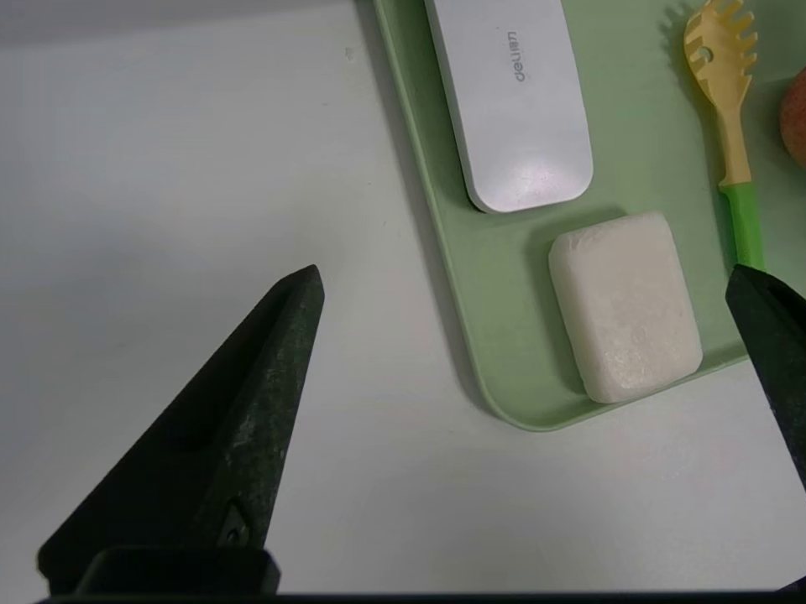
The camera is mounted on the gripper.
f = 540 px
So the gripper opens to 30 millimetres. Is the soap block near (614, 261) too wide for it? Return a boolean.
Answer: True
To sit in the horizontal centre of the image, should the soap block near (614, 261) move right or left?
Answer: Left
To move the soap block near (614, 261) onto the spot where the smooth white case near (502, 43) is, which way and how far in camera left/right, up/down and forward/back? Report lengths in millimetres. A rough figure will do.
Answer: Left by 54 millimetres, up by 96 millimetres and back by 18 millimetres
